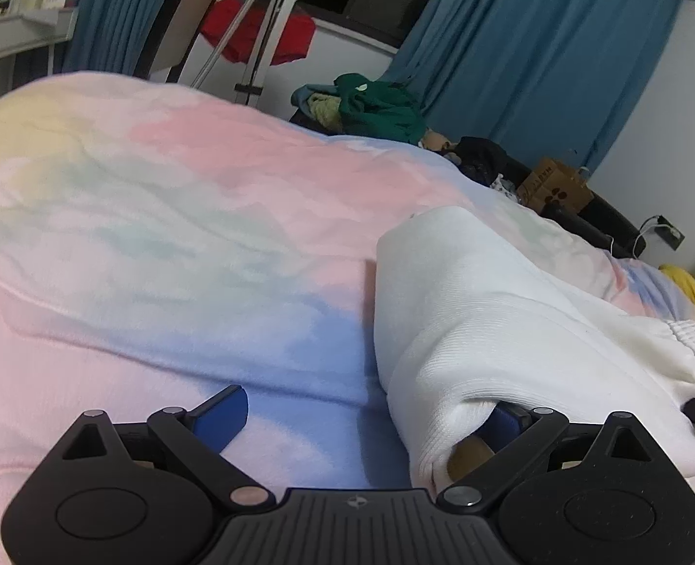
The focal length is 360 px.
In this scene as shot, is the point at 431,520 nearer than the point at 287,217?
Yes

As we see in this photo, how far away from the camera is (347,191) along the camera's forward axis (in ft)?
1.363

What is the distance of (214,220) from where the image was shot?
29.3cm

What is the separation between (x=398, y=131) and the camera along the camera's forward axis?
4.097ft

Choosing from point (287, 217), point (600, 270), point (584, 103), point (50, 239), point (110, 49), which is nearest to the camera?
point (50, 239)

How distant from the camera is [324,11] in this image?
4.640 feet

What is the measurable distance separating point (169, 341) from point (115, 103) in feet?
1.202

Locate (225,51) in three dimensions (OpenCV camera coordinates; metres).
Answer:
(-0.465, -0.878, 1.142)

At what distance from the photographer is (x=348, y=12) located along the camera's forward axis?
1497 millimetres

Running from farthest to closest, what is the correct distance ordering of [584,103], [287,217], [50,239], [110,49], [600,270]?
1. [584,103]
2. [110,49]
3. [600,270]
4. [287,217]
5. [50,239]

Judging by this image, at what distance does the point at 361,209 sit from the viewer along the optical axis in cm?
39.7

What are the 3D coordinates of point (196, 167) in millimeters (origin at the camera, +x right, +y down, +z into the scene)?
(-154, -119, 342)

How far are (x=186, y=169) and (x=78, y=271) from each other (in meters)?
0.179

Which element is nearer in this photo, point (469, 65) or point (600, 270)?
point (600, 270)

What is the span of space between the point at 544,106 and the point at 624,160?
0.636 metres

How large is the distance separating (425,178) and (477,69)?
1480 millimetres

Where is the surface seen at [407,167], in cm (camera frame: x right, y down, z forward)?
(8.6, -16.9, 51.8)

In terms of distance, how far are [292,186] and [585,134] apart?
86.23 inches

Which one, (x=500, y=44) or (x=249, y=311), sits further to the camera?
(x=500, y=44)

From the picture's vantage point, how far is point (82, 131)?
29.7 cm

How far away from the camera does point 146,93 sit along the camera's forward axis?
0.402 meters

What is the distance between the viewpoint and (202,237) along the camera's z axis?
0.890ft

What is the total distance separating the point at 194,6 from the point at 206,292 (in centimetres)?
110.8
